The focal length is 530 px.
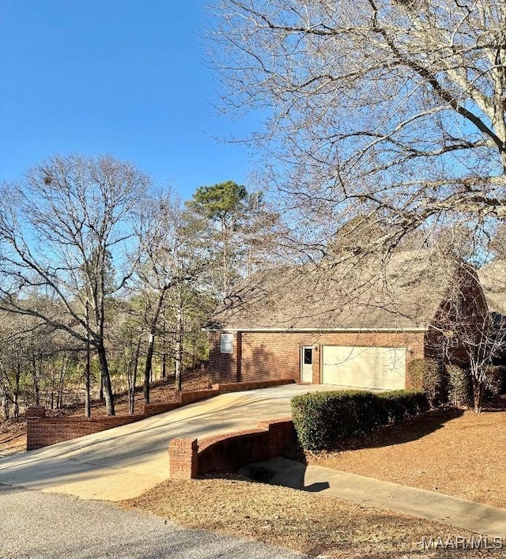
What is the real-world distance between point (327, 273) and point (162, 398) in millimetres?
19788

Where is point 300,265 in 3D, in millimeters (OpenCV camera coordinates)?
(824, -245, 9062)

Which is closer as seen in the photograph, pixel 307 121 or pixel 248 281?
pixel 307 121

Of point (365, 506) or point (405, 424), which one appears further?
point (405, 424)

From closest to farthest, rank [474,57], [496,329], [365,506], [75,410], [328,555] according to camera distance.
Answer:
[328,555] < [474,57] < [365,506] < [496,329] < [75,410]

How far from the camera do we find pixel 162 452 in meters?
12.1

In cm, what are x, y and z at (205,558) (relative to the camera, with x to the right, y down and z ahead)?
(-49, 284, 535)

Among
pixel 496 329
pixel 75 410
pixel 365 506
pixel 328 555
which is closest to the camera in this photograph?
pixel 328 555

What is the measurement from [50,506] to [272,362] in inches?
661

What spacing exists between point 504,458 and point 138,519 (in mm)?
8799

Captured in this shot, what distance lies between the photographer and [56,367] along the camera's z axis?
28.8 m

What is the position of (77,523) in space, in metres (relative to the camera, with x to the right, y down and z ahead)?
(-2.32, 3.22, 6.93)

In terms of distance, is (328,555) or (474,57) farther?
(474,57)

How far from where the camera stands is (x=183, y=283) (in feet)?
72.2

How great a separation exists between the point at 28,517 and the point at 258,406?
10.0m

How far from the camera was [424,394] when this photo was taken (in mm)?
17078

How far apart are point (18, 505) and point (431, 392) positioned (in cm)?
1326

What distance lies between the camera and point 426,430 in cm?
1499

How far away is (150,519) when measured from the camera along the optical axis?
692cm

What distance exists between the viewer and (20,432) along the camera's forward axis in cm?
2153

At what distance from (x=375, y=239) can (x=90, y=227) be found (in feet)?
43.5

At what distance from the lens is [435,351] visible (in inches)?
744

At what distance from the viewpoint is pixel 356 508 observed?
25.6 ft
